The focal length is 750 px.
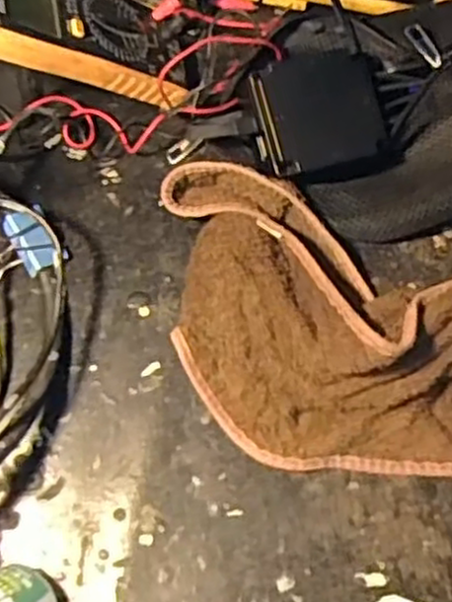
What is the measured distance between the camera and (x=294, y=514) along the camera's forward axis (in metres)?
0.445

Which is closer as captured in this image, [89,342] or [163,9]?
[89,342]

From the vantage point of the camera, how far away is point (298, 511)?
44.5cm

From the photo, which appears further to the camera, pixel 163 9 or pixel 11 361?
pixel 163 9

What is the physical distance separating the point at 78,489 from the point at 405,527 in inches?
7.18

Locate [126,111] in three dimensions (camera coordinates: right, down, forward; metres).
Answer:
(-0.075, -0.144, 0.547)

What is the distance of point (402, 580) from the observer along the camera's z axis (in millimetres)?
436

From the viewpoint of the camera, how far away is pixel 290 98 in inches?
18.38

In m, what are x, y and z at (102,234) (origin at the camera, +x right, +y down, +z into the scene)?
(-0.084, -0.047, 0.507)

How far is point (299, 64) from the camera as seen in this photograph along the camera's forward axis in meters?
0.476

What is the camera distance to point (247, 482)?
0.451 meters

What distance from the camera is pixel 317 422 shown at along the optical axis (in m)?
0.452

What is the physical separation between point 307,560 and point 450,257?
209mm

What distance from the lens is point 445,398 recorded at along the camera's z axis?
1.518 ft

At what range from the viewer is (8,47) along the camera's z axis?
0.435 meters

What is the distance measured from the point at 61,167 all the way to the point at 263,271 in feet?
0.593

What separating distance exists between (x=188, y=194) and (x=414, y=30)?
0.623 feet

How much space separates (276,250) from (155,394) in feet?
0.375

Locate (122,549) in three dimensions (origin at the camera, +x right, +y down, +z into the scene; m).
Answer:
(-0.057, 0.130, 0.439)

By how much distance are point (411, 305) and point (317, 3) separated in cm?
26.6
